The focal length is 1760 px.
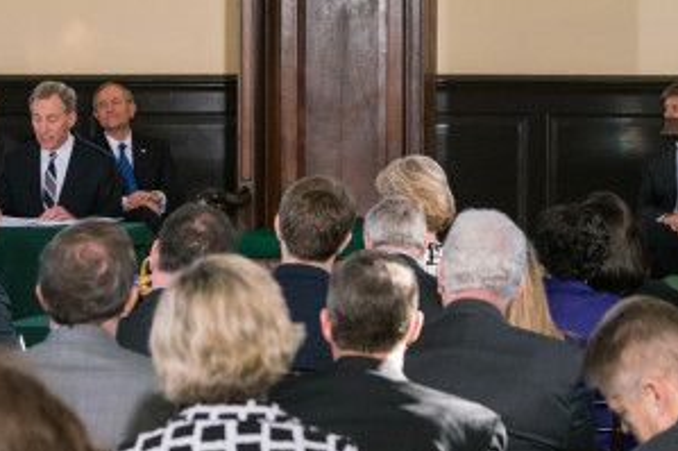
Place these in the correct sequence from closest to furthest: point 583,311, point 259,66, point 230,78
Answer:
point 583,311 < point 259,66 < point 230,78

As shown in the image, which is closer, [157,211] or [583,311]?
[583,311]

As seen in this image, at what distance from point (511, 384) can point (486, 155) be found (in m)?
5.30

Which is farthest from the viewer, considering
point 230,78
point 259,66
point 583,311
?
point 230,78

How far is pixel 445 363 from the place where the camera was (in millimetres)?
3605

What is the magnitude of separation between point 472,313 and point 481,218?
29cm

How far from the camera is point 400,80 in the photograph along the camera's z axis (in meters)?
7.51

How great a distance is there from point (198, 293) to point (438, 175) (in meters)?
3.08

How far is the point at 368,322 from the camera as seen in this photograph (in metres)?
3.21

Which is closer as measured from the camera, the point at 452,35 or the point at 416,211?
the point at 416,211

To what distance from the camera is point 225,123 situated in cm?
908

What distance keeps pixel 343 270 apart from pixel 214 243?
1.27 meters

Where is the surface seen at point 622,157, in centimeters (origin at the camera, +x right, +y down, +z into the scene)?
(140, -34, 868)

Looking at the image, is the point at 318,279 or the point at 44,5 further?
the point at 44,5

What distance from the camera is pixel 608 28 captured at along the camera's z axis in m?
8.66

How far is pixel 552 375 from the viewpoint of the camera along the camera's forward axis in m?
3.57

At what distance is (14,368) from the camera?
7.13ft

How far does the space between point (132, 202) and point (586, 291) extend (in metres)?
3.68

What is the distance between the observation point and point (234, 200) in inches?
282

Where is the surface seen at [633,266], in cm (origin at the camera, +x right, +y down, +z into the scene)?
(78, 11, 464)

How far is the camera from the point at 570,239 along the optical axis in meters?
4.54

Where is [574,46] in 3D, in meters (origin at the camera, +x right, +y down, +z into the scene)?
(1.17, -0.89, 8.71)

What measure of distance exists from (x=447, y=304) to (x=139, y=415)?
2.63 ft
